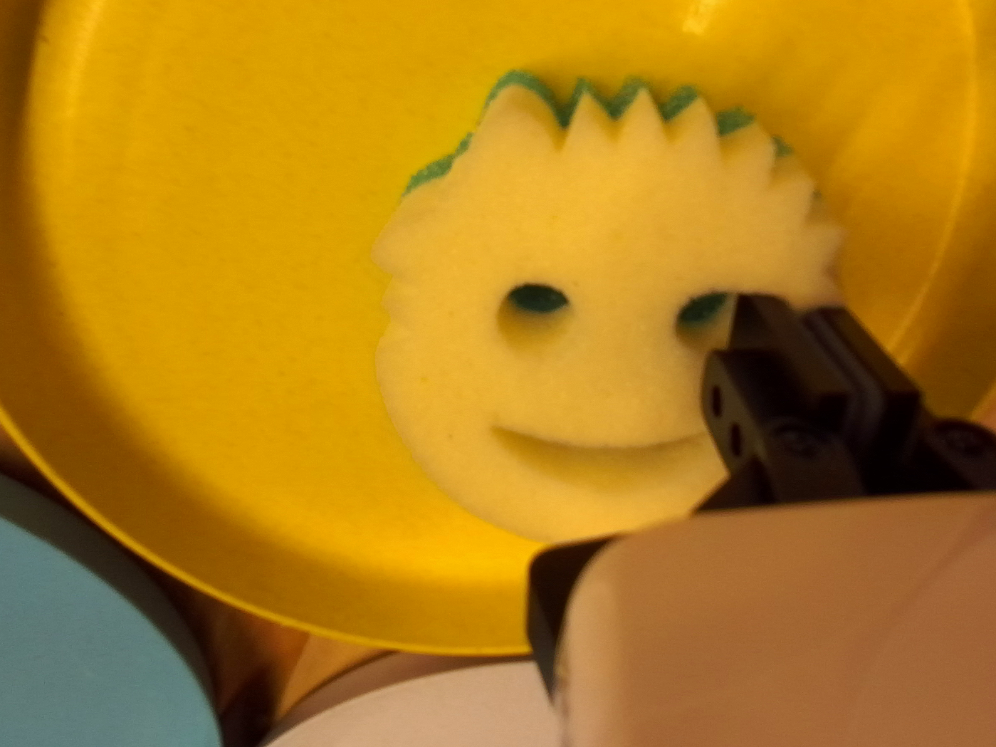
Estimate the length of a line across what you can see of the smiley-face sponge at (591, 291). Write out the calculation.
Real span ≈ 9.5 cm
Edge pixels: (454, 500), (712, 111)
Span in the image = √((712 − 454)² + (500 − 111)²) = 467 px
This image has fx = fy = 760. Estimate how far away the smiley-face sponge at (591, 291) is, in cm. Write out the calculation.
Depth = focal length × real span / span in the image = 760 × 9.5 / 467 = 15.5 cm
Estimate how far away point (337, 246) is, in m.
0.184
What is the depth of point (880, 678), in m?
0.062
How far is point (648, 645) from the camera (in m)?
0.067
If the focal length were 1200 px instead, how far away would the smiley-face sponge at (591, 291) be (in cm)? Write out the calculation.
Depth = focal length × real span / span in the image = 1200 × 9.5 / 467 = 24.4 cm
